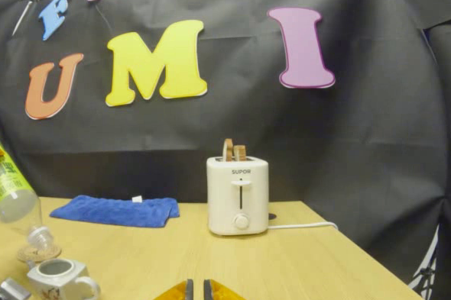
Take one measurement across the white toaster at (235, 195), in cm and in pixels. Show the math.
Physical size: about 12.2 cm
Edge pixels: (207, 196), (268, 194)
Apparent size = sqrt((268 - 207)^2 + (196 - 194)^2) = 61 px
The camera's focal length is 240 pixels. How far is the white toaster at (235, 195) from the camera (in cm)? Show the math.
Distance from the camera = focal length * physical size / apparent size = 240 * 12.2 / 61 = 48.0 cm
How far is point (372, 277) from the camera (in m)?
0.251
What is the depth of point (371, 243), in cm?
57.7
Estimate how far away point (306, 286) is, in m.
0.267
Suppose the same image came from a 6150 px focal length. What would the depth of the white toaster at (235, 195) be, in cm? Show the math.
Distance from the camera = focal length * physical size / apparent size = 6150 * 12.2 / 61 = 1230.0 cm
